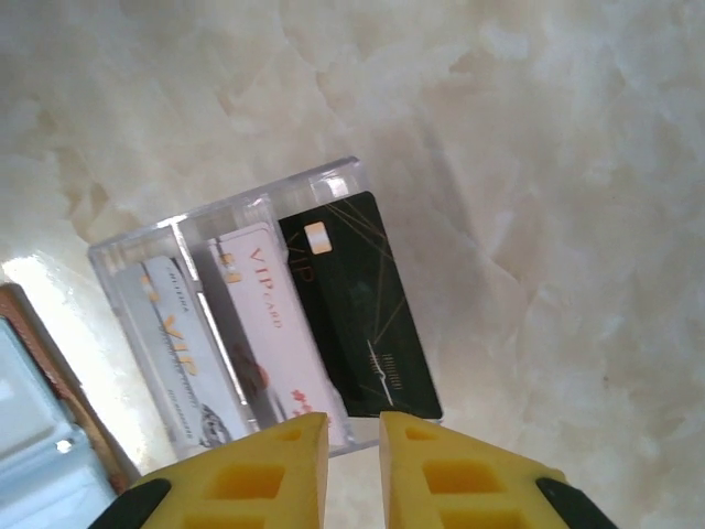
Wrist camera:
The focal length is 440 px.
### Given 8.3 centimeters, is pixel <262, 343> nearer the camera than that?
no

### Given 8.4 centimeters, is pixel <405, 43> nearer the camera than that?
no

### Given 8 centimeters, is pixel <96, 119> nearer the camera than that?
no

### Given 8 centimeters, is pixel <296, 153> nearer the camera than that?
no

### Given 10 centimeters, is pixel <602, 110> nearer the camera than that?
no

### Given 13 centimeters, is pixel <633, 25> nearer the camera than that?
no

